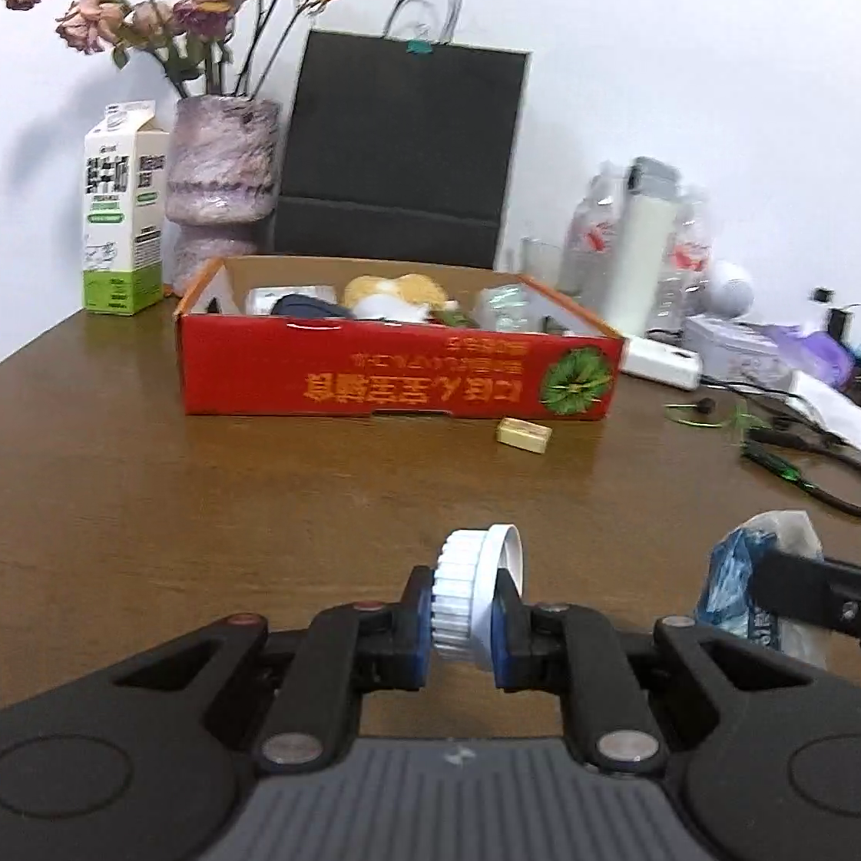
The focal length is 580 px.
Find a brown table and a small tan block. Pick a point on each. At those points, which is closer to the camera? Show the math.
Brown table: at (84, 525), depth ≈ 24.3 cm
Small tan block: at (524, 435), depth ≈ 38.8 cm
Compare the depths: 24.3 < 38.8
Answer: brown table
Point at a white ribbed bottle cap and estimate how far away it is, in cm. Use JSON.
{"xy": [472, 594], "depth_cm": 12.7}
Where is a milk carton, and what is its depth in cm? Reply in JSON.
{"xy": [127, 210], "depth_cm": 47.8}
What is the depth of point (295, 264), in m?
0.536
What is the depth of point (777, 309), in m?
0.802
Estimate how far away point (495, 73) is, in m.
0.526
